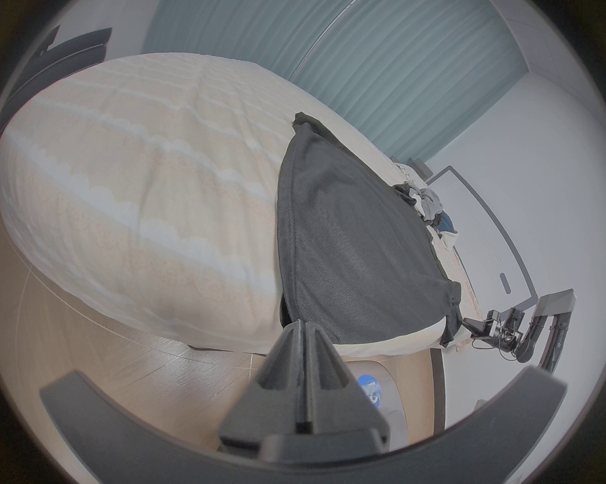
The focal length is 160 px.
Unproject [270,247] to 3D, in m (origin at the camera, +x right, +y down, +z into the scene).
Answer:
(-0.025, 0.004, 0.124)

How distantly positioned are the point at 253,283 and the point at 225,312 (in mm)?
28

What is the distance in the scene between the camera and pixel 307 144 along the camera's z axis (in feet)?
0.83

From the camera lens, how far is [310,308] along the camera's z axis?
0.375ft

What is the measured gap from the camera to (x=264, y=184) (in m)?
0.15

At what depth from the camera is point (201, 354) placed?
35.3 centimetres

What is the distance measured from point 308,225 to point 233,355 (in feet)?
1.55

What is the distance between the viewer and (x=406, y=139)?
4.654 ft

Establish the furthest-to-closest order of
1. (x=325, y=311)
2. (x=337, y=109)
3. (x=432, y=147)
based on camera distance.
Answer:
(x=432, y=147), (x=337, y=109), (x=325, y=311)

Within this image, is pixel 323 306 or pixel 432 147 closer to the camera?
pixel 323 306

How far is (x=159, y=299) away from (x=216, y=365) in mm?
440

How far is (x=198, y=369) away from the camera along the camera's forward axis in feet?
1.07

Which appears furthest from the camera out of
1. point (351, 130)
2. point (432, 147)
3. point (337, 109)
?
point (432, 147)

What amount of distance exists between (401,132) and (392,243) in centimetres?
183.4

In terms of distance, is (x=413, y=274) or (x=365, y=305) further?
(x=413, y=274)

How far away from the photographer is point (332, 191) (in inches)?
8.41

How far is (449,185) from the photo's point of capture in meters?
1.26

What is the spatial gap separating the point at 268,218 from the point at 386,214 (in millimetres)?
263

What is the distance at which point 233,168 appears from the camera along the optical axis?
14.0 cm

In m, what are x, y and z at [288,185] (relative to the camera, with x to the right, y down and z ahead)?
(-0.015, -0.059, 0.165)

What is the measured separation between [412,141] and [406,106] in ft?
1.36

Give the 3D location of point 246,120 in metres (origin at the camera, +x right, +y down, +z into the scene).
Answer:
(-0.084, -0.182, 0.203)

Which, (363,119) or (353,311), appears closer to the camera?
(353,311)
